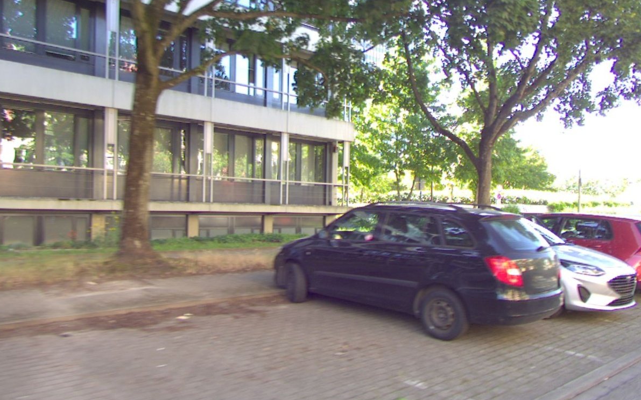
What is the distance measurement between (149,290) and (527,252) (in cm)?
492

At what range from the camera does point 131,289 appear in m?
7.38

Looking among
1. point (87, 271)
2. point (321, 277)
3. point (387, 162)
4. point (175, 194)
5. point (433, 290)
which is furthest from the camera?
point (387, 162)

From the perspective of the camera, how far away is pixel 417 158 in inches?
1076

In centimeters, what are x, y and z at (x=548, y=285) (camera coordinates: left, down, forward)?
(-253, 93, 616)

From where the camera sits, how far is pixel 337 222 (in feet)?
24.7

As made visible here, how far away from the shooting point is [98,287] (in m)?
7.39

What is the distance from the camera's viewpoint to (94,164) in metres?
17.7

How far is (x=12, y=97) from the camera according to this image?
1579 centimetres

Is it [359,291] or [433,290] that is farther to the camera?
[359,291]

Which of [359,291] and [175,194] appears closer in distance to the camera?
[359,291]

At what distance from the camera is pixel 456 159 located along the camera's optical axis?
82.9 feet

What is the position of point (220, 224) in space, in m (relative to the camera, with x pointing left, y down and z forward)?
(4.04, 0.94, 21.21)

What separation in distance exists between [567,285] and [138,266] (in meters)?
6.25

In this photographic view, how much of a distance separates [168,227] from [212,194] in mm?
2030

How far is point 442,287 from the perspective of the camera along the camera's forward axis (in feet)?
20.5

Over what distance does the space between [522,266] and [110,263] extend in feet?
20.1

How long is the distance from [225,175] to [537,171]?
45.2m

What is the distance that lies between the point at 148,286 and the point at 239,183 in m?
14.3

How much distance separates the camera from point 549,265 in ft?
20.0

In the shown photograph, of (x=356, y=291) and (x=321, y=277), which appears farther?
(x=321, y=277)

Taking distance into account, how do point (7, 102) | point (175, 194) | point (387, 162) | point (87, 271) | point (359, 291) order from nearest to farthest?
1. point (359, 291)
2. point (87, 271)
3. point (7, 102)
4. point (175, 194)
5. point (387, 162)

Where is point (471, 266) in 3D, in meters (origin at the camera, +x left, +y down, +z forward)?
(-1.63, 0.70, 5.93)
